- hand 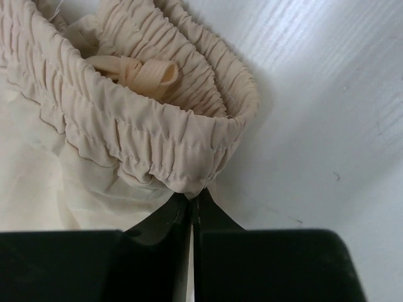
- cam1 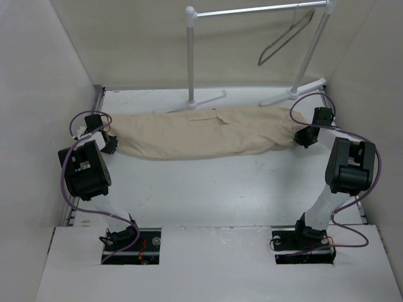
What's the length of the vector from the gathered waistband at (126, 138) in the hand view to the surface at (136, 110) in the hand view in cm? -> They're about 1.5 cm apart.
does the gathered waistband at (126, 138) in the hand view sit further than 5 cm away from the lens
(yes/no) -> Yes.
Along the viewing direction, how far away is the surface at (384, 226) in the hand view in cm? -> Looks like 12.6 cm.
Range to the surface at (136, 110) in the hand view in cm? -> That's 10.7 cm.
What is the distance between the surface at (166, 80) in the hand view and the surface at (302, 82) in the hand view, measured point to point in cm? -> roughly 6.4 cm
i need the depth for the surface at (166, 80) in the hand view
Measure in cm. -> 12.2 cm.
